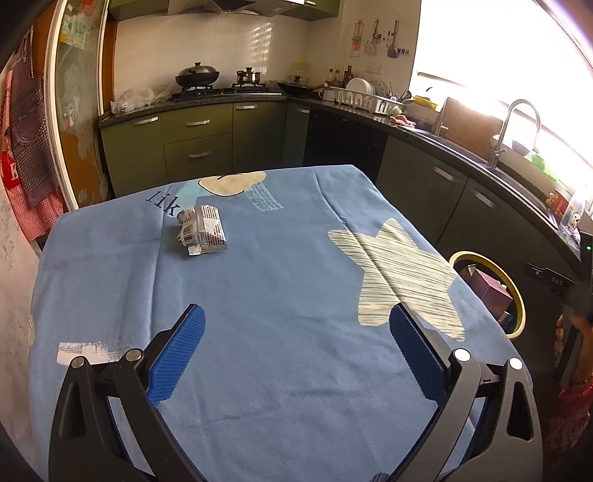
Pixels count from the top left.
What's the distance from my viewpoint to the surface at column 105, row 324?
Around 0.164 m.
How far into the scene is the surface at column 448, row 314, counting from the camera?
Around 0.223 m.
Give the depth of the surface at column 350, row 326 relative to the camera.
Around 0.208 m.
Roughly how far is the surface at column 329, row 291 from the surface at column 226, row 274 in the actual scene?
Around 0.113 m.
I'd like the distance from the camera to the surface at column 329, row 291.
Around 0.239 m.
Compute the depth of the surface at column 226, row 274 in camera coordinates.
Around 0.241 m.
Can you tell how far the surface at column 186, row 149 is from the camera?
Around 1.240 m.
